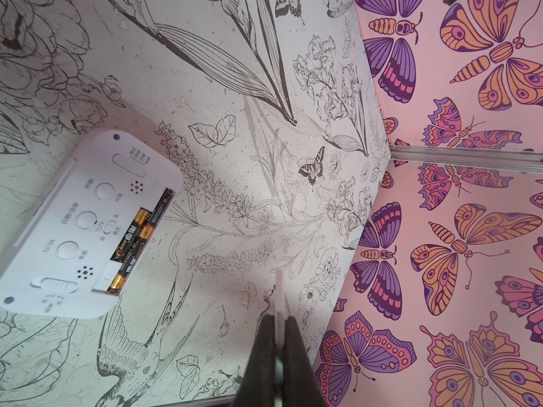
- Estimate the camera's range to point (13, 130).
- Somewhere near 17.2 centimeters.
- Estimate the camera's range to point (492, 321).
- Somewhere near 49.5 centimeters.
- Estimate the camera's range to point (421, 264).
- Somewhere near 61.6 centimeters.
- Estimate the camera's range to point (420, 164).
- Somewhere near 74.2 centimeters.
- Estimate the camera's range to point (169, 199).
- Somewhere near 21.7 centimeters.
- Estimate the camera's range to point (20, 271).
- Somewhere near 15.5 centimeters.
